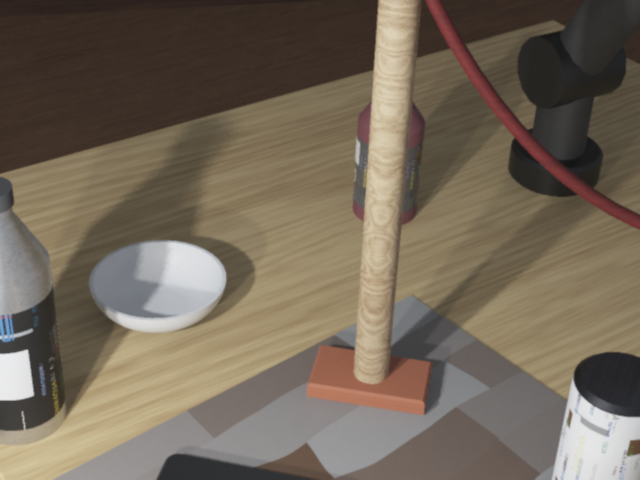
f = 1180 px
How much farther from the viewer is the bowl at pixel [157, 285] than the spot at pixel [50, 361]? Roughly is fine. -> The gap is 19 centimetres.
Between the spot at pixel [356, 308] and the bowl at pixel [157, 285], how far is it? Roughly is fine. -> approx 18 centimetres
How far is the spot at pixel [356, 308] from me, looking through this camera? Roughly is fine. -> About 106 centimetres.
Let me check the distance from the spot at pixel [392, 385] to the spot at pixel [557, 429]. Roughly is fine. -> 14 centimetres
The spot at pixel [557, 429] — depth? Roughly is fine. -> The camera is 94 centimetres from the spot at pixel [557, 429].
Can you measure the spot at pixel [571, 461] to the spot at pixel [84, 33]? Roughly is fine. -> They're about 239 centimetres apart.
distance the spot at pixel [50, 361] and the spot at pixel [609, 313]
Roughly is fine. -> It comes to 50 centimetres.
